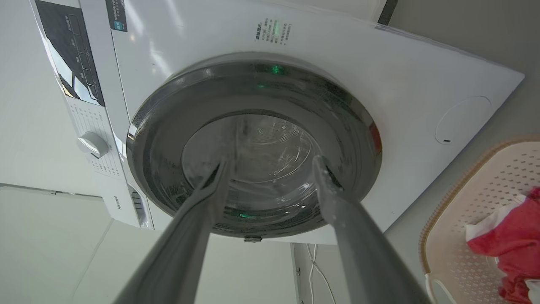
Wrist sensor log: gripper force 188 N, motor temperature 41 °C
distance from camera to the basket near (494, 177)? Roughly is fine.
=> About 34 centimeters.
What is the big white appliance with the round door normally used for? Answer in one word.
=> Laundry
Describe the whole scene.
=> A white front-loading machine with a round, dark-rimmed glass door fills much of the view, and the picture appears turned on its side. Two grey gripper fingers reach in front of the door. A pale basket holding red and white fabric sits at the right edge.
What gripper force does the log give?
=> 188 N
